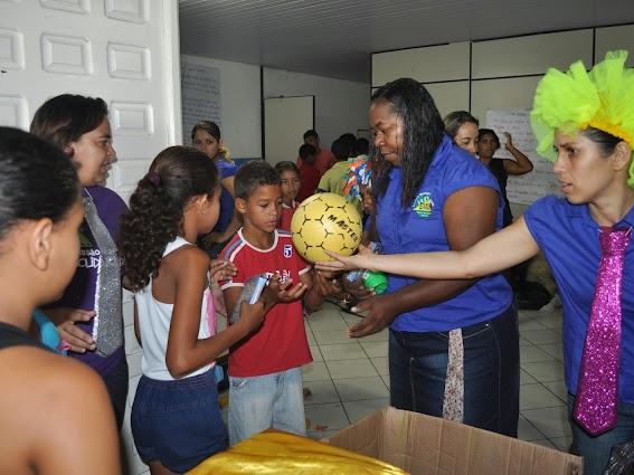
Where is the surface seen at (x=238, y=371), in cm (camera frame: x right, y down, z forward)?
(-30, 52, 219)

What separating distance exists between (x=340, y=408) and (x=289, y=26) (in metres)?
4.88

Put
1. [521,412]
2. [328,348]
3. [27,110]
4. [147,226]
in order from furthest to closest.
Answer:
[328,348] → [521,412] → [27,110] → [147,226]

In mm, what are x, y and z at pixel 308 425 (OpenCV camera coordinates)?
(-55, 1168, 3520)

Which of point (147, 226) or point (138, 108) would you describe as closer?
point (147, 226)

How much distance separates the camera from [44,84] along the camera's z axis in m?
2.49

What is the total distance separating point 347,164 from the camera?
597cm

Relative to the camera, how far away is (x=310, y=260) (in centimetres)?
206

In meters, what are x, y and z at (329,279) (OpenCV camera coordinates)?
(0.05, 0.16, 2.12)

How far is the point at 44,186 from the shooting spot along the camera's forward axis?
0.88 m

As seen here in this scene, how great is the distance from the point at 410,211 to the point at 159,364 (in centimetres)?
99

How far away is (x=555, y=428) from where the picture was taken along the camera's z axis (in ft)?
11.4

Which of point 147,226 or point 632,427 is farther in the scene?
point 147,226

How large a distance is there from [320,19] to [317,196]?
508cm

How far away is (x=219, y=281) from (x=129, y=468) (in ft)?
3.82

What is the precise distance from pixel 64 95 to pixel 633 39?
22.8ft

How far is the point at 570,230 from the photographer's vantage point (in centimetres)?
154

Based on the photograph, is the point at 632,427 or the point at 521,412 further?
the point at 521,412

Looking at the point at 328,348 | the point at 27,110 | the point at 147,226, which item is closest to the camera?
the point at 147,226

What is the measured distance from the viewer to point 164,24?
289 cm

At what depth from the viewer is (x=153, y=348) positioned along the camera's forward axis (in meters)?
1.93

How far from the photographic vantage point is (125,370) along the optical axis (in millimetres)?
2090

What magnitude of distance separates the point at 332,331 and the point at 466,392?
366 cm
